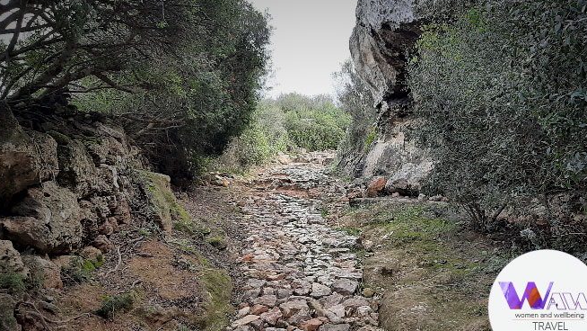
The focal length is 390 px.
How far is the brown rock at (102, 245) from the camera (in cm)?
566.8
